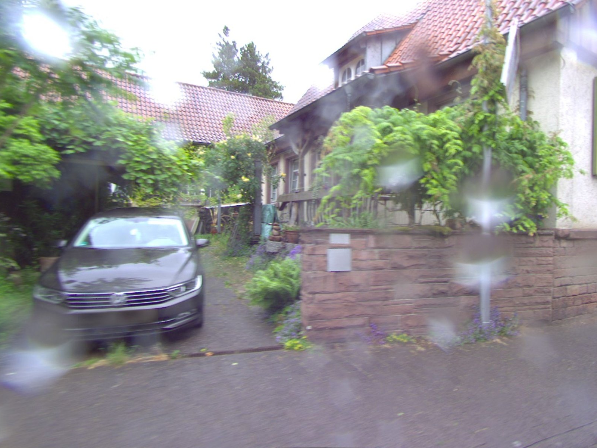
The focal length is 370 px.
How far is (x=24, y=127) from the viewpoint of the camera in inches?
237

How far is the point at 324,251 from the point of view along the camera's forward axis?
422cm

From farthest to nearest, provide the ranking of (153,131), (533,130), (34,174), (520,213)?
(153,131) → (34,174) → (533,130) → (520,213)

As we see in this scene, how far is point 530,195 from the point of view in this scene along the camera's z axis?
183 inches

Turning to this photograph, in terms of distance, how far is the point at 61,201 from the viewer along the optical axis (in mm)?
8199

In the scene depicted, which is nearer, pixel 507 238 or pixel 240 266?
pixel 507 238

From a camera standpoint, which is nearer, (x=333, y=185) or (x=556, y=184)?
(x=556, y=184)

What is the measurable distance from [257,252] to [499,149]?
19.5ft

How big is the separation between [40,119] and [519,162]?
7.63 metres

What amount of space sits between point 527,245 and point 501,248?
1.47 ft

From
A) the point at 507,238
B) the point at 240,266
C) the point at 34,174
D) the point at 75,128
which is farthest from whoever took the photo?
the point at 240,266

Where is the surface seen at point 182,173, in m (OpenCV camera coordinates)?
(-2.36, -0.98, 7.70)

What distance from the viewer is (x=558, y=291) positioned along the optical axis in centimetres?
522

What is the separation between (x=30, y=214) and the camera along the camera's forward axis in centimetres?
707

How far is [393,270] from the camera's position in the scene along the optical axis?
4434mm

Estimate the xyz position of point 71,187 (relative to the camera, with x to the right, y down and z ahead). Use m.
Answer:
(-4.95, -0.75, 8.37)

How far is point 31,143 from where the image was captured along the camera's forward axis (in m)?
5.89

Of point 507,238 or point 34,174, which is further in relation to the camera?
point 34,174

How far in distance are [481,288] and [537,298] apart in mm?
1197

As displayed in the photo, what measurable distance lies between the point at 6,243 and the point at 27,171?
2.03m

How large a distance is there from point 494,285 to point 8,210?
340 inches

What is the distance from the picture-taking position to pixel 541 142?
4.67 m

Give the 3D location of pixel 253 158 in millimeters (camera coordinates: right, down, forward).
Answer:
(-1410, -1958, 11650)
